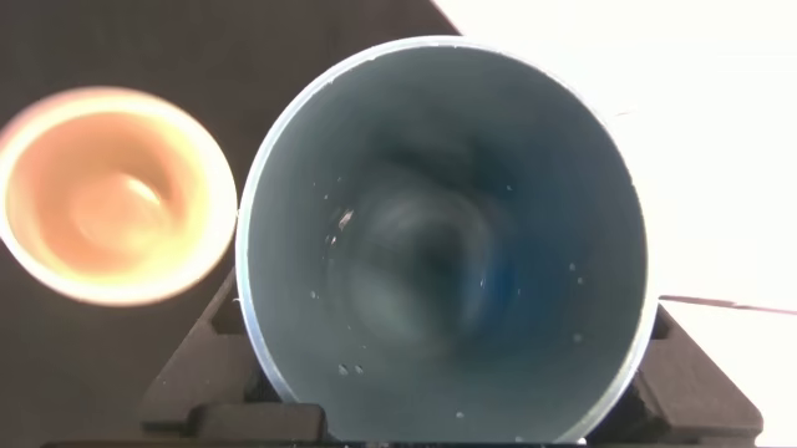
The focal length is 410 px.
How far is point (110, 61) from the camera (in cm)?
23.9
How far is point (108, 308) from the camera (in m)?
0.237
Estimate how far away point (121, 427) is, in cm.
23.9
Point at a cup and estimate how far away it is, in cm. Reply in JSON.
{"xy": [108, 136], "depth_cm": 17.5}
